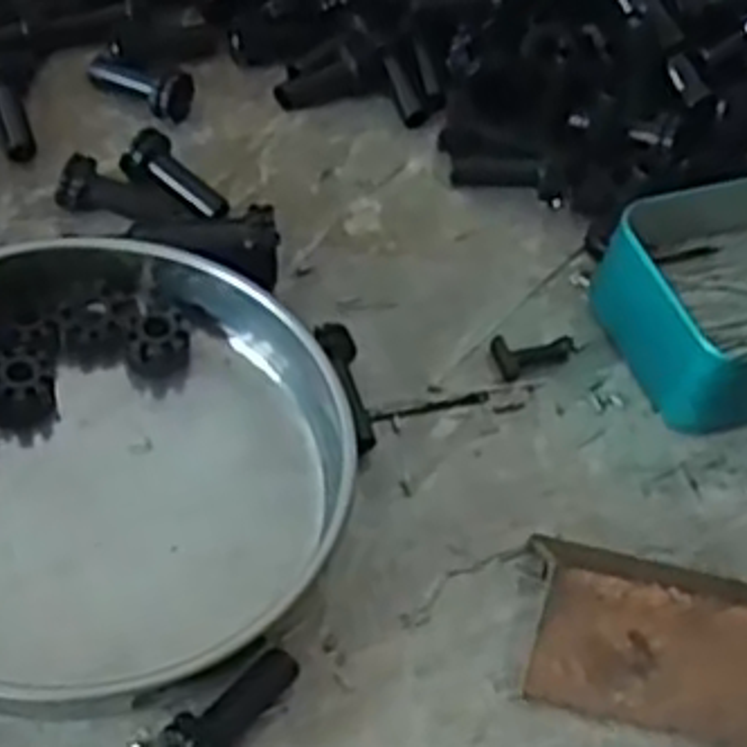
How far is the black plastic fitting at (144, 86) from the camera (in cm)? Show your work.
Endpoints: (88, 67), (192, 100)
True size ≈ 3.9 cm
Size in the image = sqrt((192 - 88)^2 + (100 - 67)^2) = 109 px
Focal length ≈ 1280 px
Depth = focal length * true size / size in the image = 1280 * 3.9 / 109 = 45.8 cm
